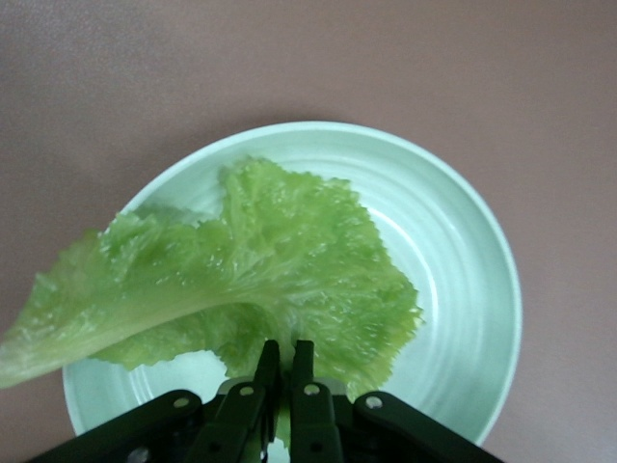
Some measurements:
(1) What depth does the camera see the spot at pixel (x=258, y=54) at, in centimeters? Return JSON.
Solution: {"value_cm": 16.0}
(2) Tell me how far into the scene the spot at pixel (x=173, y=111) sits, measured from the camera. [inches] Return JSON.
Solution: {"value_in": 6.2}
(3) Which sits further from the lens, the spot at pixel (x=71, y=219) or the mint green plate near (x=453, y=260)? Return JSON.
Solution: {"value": "mint green plate near (x=453, y=260)"}
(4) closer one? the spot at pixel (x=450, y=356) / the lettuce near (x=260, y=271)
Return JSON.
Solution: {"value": "lettuce near (x=260, y=271)"}
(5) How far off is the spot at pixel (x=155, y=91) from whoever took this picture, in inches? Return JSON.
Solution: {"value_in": 6.1}
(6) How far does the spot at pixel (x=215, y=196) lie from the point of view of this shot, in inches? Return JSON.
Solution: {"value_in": 6.1}
